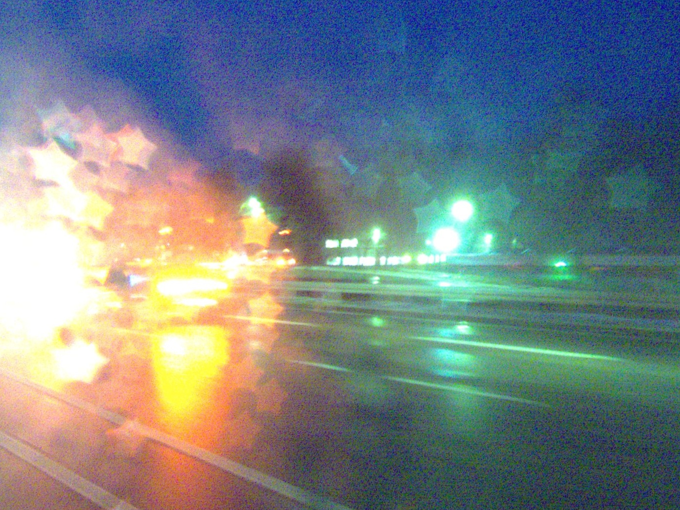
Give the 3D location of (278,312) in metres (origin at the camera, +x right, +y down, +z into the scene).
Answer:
(-1.84, 1.67, 14.70)

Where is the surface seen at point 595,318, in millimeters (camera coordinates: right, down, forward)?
(5793, 1403, 12087)

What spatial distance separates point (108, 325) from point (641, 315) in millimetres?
12356

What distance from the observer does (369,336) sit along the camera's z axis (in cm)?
1010

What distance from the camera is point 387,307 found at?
15.4 m

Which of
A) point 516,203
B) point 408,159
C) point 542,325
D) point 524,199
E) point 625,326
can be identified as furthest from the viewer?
point 408,159

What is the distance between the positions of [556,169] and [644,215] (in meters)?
16.3

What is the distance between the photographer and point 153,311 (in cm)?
1186

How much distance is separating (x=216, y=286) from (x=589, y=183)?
34051mm

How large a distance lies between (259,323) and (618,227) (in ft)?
120

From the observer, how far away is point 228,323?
12099 mm

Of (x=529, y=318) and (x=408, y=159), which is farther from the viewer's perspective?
(x=408, y=159)

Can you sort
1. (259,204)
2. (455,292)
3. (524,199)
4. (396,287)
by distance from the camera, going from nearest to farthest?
1. (455,292)
2. (396,287)
3. (524,199)
4. (259,204)

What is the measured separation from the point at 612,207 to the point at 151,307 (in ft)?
122

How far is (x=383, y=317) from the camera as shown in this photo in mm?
13443

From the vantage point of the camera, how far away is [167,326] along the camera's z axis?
11.4m

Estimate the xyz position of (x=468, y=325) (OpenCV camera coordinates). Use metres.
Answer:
(2.99, 1.62, 12.14)

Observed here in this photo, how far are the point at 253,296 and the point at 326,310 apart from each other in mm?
5414

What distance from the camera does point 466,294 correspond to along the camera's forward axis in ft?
44.1

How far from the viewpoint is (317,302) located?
17.3 m

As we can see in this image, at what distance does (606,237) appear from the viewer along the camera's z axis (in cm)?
4139

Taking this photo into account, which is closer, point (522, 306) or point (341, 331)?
point (341, 331)

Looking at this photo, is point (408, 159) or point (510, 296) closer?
point (510, 296)
